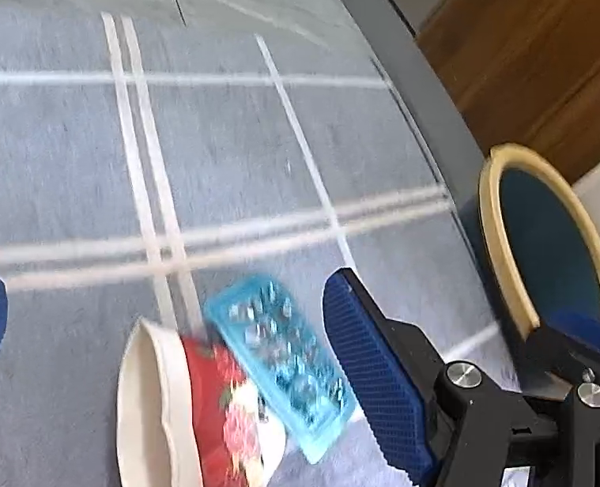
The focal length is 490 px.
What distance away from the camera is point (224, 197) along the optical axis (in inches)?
11.50

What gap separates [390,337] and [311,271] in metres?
0.21

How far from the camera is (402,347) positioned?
94 millimetres

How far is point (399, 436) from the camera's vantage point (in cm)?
8.3

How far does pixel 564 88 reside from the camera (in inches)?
25.68

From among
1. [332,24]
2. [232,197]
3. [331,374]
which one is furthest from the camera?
[332,24]

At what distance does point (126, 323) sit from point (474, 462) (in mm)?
193

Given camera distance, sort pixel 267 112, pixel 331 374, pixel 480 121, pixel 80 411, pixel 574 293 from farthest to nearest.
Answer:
pixel 480 121
pixel 574 293
pixel 267 112
pixel 331 374
pixel 80 411

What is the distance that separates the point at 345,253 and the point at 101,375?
177 mm

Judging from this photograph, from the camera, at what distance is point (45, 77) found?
0.25m

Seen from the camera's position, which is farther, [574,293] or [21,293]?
[574,293]

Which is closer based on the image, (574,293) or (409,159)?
(409,159)

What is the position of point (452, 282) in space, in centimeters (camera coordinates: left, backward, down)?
(-12.1, -37.1, 3.4)

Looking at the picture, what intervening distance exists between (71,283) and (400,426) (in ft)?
0.61

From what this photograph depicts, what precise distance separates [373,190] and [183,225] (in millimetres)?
161

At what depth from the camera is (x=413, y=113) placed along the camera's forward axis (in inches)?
35.90

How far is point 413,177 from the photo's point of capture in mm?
404

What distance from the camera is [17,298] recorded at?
0.648 feet

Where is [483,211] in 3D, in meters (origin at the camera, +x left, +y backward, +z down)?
(-0.159, -0.398, -0.021)

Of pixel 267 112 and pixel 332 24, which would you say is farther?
pixel 332 24

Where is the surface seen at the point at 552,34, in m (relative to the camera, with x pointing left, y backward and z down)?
(-0.422, -0.647, -0.294)

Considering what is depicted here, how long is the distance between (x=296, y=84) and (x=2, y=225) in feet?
0.84

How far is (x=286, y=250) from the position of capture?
0.30m
